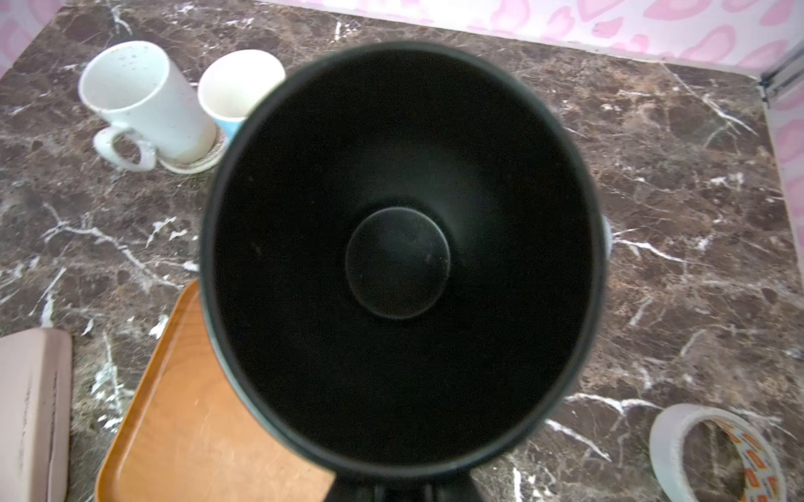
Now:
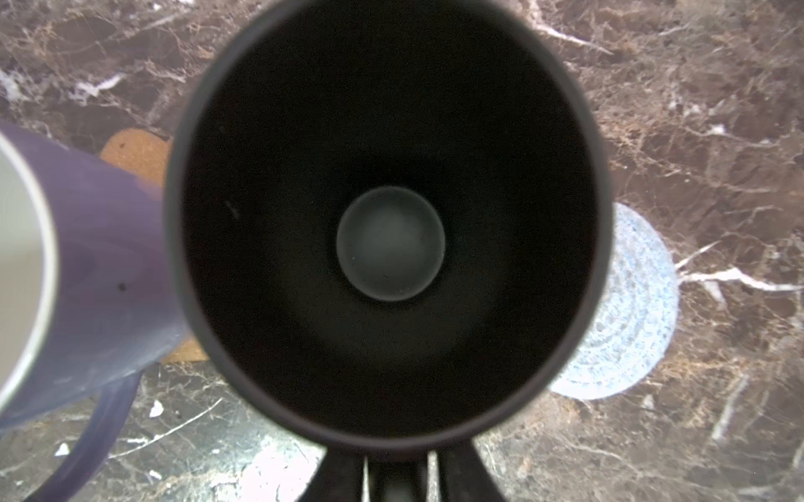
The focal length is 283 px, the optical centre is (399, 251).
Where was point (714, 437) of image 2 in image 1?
[631, 324]
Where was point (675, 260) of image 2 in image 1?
[613, 231]
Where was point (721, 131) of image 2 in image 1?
[643, 180]
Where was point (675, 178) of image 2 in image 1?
[616, 195]
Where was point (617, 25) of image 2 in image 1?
[591, 128]
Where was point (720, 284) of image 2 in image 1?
[639, 248]
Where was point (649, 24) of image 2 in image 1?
[607, 130]
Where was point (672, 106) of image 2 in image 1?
[617, 164]
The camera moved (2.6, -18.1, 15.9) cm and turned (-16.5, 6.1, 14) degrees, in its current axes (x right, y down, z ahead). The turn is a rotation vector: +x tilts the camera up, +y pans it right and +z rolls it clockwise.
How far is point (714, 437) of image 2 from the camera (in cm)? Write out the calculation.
Match in image 1: (631, 324)
Lens distortion: small, but non-square pixels can throw off triangulation
Estimated depth ≈ 16.9 cm
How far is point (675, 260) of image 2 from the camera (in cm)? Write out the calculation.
Match in image 1: (613, 231)
Lens distortion: small
Without the rotation = (613, 231) rotated by (16.5, -6.1, -14) degrees = (564, 100)
Disparity in y = 100 - 260 = -160 px
Pixels from centre = 100 - 251 = -151 px
Depth = (focal length · move down - pixels from centre · move ahead) / disparity = (283 · (-18.1) - (-151) · 15.9) / (-160) = (-5122.3 - (-2400.9)) / (-160) = -2721.4 / (-160) = 17.0 cm
